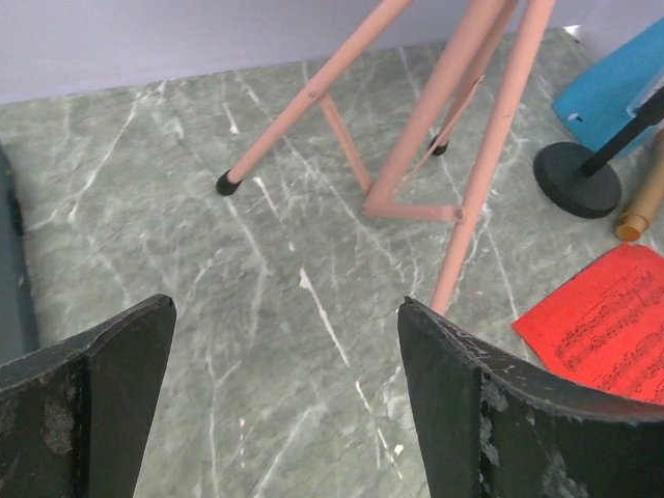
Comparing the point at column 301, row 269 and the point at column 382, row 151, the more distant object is the point at column 382, row 151.
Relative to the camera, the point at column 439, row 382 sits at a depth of 10.5 cm.
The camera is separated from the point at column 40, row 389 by 7.1 cm.
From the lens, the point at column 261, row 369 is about 36.8 cm away.
